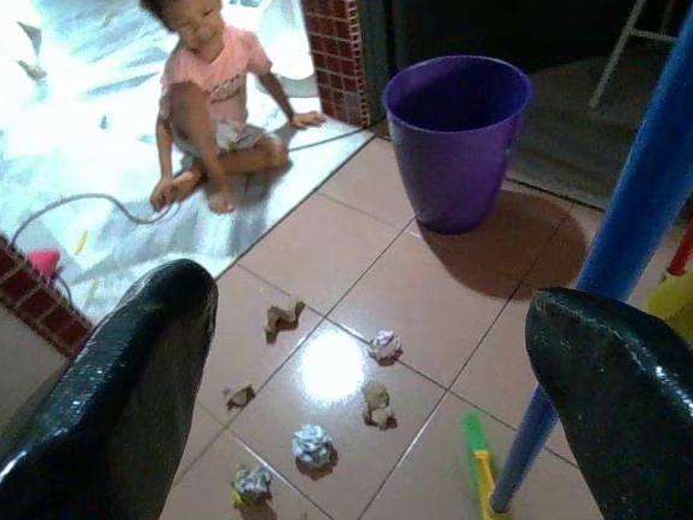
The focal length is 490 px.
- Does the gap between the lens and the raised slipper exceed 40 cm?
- I don't see the raised slipper anywhere in the frame.
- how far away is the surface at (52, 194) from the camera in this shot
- ~129.2 cm
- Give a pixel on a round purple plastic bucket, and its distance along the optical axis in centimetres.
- (456, 136), 83.6 cm
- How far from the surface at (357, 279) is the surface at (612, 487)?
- ~94.1 cm
